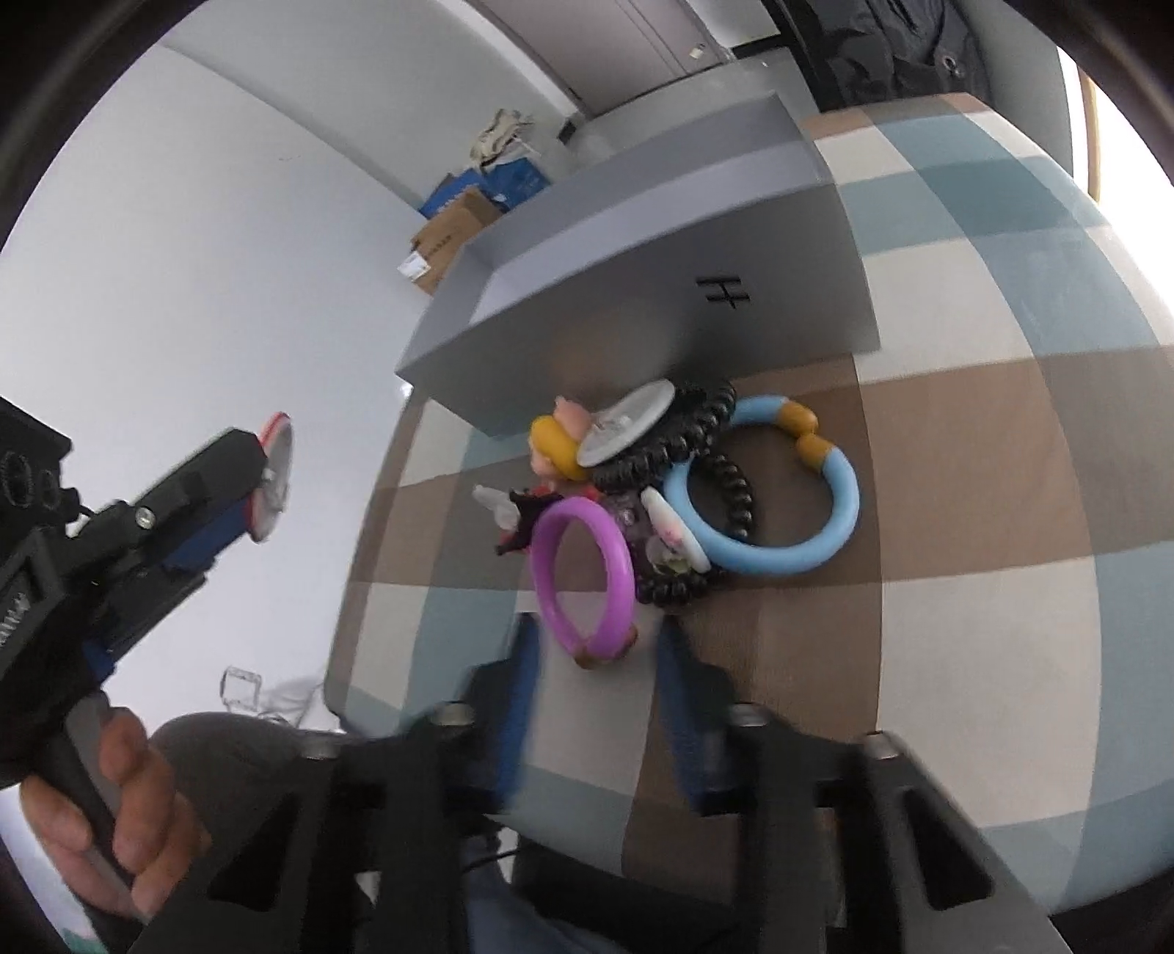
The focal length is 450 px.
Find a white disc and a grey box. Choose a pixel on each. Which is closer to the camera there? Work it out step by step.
White disc: pixel (629, 419), depth ≈ 14.0 cm
Grey box: pixel (706, 253), depth ≈ 10.4 cm
Comparison: 10.4 < 14.0
Answer: grey box
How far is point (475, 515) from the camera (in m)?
0.207
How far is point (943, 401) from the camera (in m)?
0.101
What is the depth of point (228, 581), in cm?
69.8
